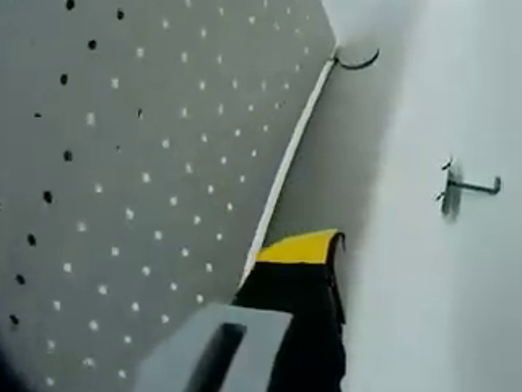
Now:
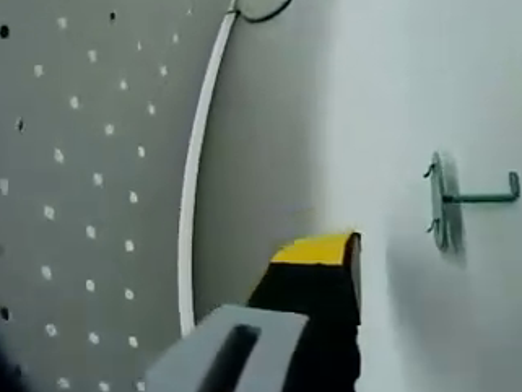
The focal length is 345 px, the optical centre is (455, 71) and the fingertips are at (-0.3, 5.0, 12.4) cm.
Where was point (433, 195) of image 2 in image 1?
[445, 175]
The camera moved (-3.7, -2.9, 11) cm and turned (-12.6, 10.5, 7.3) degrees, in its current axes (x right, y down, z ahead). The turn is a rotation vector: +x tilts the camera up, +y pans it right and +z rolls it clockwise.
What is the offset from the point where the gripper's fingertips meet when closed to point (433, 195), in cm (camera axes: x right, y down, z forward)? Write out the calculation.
Same point in image 1: (445, 175)
Lens distortion: small
Without the rotation = (445, 175) rotated by (12.6, -10.5, -7.3) degrees = (391, 102)
Parallax in y = 102 - 195 = -93 px
Pixels from centre = 102 - 71 = 31 px
Depth = (focal length * move down - pixels from centre * move ahead) / parallax = (345 * (-2.9) - 31 * 11) / (-93) = (-1000.5 - 341) / (-93) = -1341.5 / (-93) = 14.4 cm
Right of the camera: about -1.0 cm
Down from the camera: about 5.4 cm
Offset = (right, down, depth) - fingertips = (-1.0, 5.4, 14.4) - (-0.3, 5.0, 12.4) = (-0.7, 0.4, 2.0) cm
Between the fingers? no
